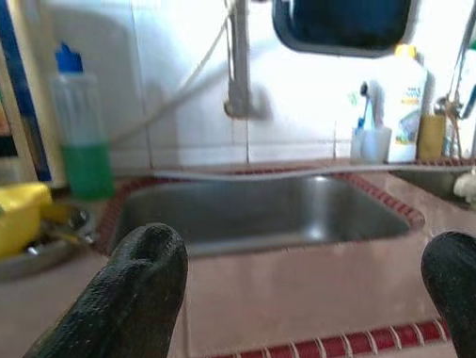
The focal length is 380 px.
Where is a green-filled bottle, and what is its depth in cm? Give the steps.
Location: (77, 132)
Opposite edges: (69, 48), (93, 200)
Span in pixels = sqrt((93 - 69)^2 + (200 - 48)^2) = 154 px
Actual span: about 19.9 cm
Depth = focal length * actual span / span in pixels = 380 * 19.9 / 154 = 49.1 cm
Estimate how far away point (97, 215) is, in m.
0.49
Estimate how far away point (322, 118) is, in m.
0.77
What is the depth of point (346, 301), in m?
0.31
